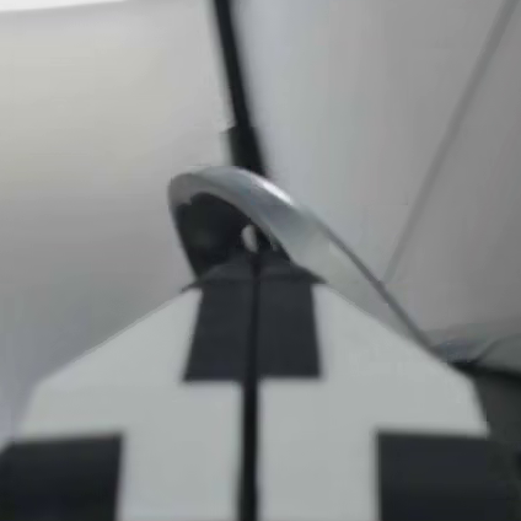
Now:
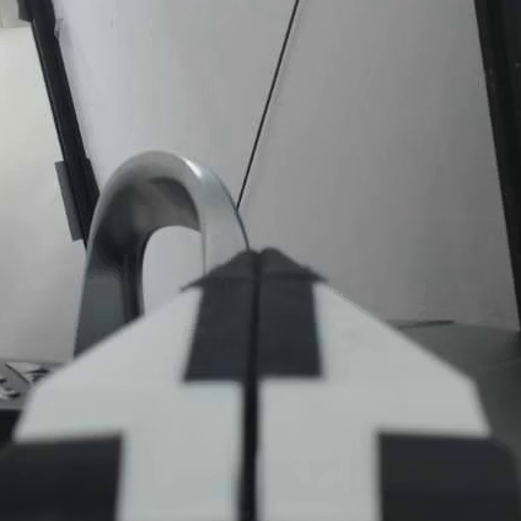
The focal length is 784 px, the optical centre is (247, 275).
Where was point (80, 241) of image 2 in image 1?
hidden
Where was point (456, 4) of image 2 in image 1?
out of view
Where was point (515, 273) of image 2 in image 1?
out of view
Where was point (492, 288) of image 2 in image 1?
out of view
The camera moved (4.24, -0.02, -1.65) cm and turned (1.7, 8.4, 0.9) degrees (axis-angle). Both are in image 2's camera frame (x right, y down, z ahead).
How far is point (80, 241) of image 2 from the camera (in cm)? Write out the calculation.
Match in image 1: hidden, so can't triangulate
Depth by eye ≈ 79.3 cm
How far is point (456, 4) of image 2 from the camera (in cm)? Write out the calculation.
Match in image 1: out of view, so can't triangulate
Depth by eye ≈ 32.6 cm
